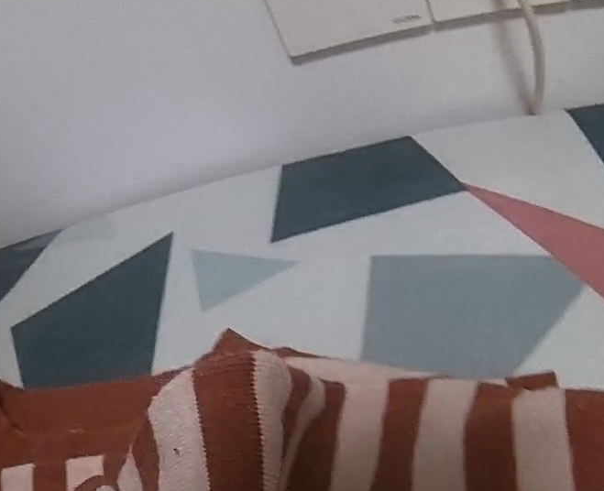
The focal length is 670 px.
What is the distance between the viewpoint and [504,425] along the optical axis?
21.4cm

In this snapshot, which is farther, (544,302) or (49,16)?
(49,16)

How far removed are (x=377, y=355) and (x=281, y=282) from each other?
0.241 ft

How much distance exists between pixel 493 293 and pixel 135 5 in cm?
24.8

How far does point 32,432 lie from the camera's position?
0.30 meters

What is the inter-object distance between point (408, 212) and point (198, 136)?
0.483 ft

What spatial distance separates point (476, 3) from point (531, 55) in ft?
0.15

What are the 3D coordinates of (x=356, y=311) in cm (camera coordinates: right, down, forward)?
(2.5, 2.9, 30.9)

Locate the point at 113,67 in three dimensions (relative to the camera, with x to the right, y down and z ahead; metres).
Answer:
(-0.108, -0.111, 0.397)

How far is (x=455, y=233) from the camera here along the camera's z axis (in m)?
0.33

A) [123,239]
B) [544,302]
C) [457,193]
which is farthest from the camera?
[123,239]

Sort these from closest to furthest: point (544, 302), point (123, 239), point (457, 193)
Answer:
point (544, 302) < point (457, 193) < point (123, 239)

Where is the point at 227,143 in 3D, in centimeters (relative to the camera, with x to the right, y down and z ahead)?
(-4.5, -6.5, 43.1)

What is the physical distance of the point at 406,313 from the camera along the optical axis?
0.30 meters

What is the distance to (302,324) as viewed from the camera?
31.3 cm

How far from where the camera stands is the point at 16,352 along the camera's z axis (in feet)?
1.19

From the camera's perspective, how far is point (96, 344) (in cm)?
34.6

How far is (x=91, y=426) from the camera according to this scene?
297 mm

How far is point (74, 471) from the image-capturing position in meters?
0.27

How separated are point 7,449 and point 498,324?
23.5 cm

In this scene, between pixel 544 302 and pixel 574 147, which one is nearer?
pixel 544 302

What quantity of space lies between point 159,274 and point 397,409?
0.19 m

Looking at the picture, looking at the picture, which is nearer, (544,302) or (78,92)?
(544,302)
